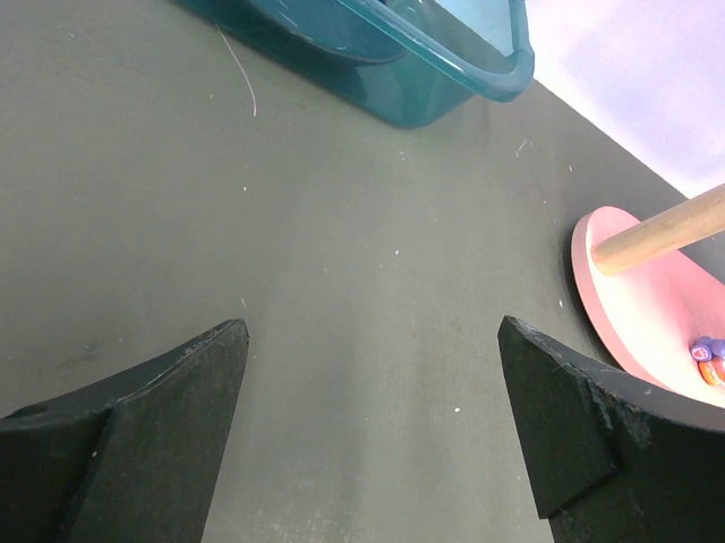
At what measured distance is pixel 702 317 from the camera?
44.5cm

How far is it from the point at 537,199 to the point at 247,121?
0.28 m

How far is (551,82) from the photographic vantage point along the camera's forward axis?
542 mm

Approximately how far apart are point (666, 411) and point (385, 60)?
10.41 inches

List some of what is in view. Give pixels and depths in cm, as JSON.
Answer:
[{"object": "teal bin", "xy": [453, 68], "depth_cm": 26.8}]

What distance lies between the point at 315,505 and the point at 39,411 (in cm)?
15.6

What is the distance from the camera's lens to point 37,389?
166mm

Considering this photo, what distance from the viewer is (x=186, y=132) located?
0.800 feet

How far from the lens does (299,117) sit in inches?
11.61

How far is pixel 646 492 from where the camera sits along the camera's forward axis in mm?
67

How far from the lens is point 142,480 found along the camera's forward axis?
8.5 cm

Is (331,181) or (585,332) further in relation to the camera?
(585,332)

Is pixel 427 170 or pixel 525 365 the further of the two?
pixel 427 170

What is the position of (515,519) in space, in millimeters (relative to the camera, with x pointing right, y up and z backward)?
(88, -148, -261)

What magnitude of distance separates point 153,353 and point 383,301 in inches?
5.17

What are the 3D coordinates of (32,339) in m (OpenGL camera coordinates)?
(-0.131, -0.026, -0.171)

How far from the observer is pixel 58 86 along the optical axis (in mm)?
215

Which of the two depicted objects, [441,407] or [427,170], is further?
[427,170]
